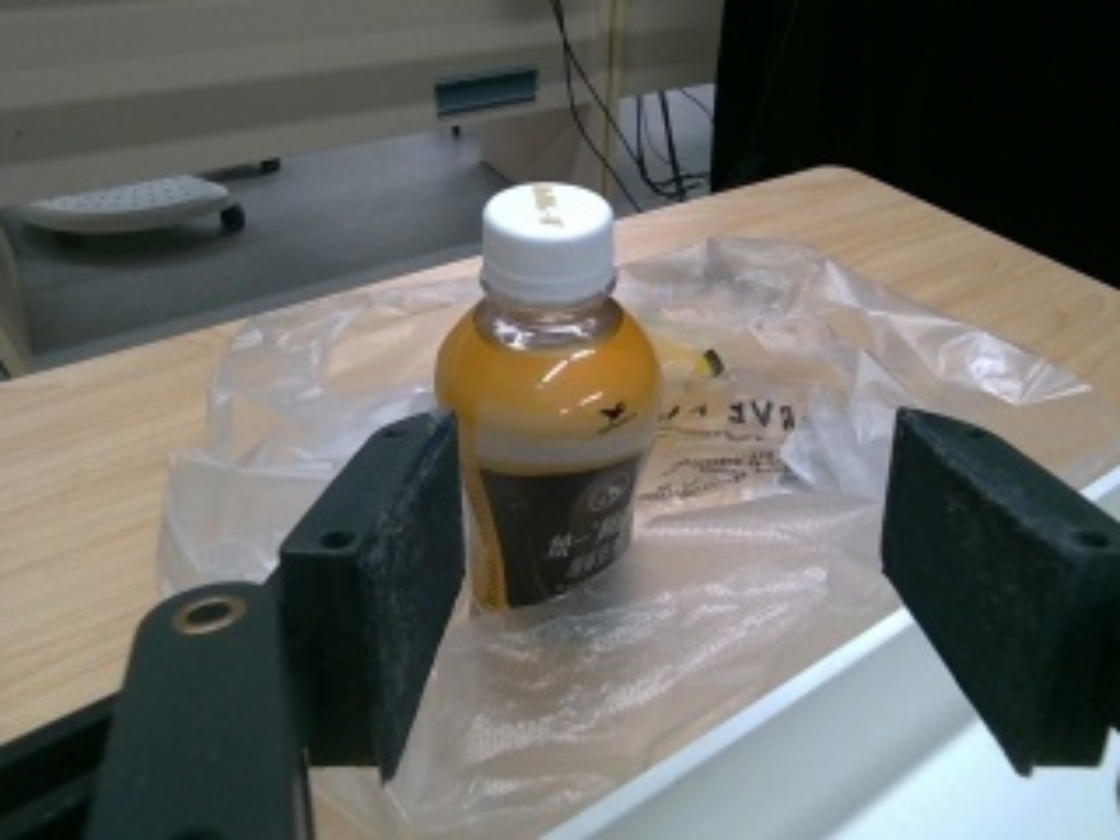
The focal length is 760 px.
How far apart, point to point, are the white cap @ (547, 218) and the small bottle @ (547, 365)? -> approximately 33 mm
i need the depth for the small bottle -> approximately 176 mm
Find the true width of the white cap. -> approximately 28 mm
Report the depth value at the white cap. -> approximately 167 mm
